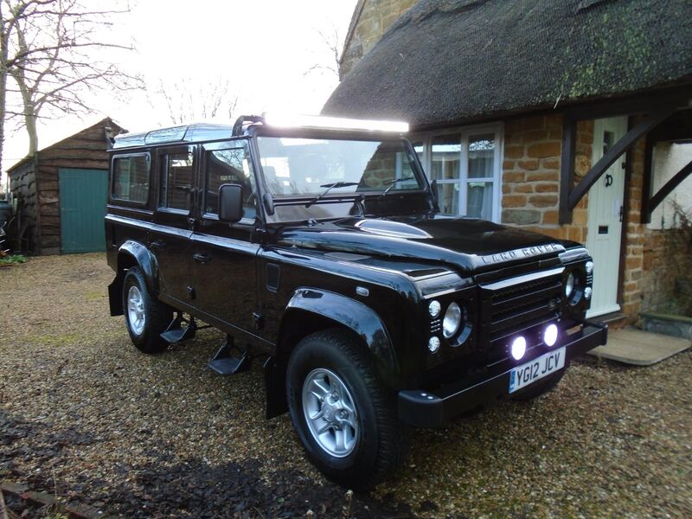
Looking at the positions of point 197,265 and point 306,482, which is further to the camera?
point 197,265

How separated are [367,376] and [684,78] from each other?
3.59 metres

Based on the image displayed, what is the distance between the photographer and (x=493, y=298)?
9.08ft

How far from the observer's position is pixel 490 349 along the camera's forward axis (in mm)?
2830

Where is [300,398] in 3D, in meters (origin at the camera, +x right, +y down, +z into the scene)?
(-0.27, 0.83, 3.12)

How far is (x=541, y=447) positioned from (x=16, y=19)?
14.1m

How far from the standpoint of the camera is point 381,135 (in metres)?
4.15

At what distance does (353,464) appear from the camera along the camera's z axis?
9.07ft

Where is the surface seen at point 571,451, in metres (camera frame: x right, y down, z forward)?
(1.44, 1.23, 3.32)

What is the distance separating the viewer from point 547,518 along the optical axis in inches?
106

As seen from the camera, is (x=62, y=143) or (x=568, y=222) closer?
(x=568, y=222)

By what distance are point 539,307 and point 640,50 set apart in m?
2.93

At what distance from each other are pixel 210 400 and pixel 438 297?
2.48 metres

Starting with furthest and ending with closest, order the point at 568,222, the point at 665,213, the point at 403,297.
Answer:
the point at 665,213 → the point at 568,222 → the point at 403,297

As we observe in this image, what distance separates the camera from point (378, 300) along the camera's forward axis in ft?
8.52

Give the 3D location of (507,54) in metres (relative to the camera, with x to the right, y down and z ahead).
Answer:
(1.75, -2.23, 5.65)

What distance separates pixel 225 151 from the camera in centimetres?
382

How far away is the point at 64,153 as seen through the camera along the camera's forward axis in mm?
13062

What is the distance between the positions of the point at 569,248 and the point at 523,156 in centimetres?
256

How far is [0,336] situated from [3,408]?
2.60 m

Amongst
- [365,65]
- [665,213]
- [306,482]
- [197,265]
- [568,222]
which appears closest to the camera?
[306,482]

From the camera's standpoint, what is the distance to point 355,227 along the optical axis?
3.37m

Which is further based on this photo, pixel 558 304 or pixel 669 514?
pixel 558 304
